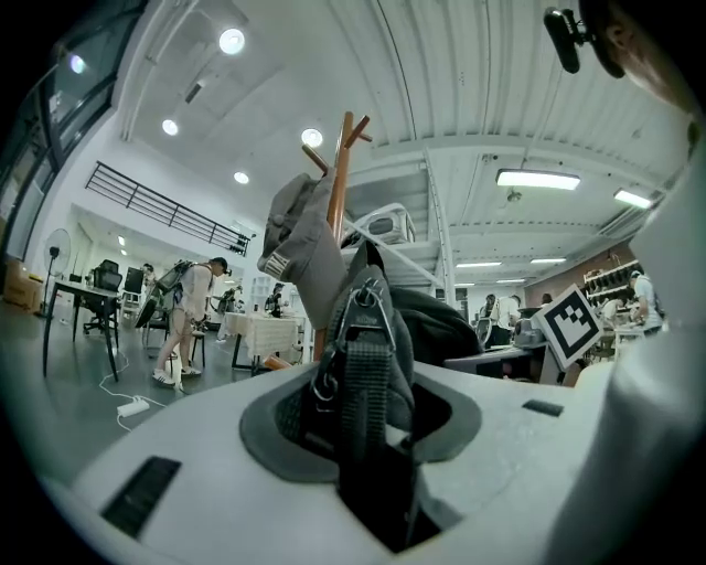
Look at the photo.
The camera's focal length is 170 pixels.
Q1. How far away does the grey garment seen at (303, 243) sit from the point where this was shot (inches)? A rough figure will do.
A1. 8 in from the camera.

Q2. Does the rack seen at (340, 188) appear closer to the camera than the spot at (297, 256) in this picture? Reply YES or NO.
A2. NO

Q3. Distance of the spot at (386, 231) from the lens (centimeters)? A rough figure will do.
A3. 69 cm, roughly.

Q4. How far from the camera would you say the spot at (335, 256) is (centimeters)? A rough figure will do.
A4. About 21 cm.

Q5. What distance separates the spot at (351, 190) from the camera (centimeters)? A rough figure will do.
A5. Approximately 91 cm.

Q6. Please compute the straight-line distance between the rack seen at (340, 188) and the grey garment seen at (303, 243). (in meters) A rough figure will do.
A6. Around 0.18 m.

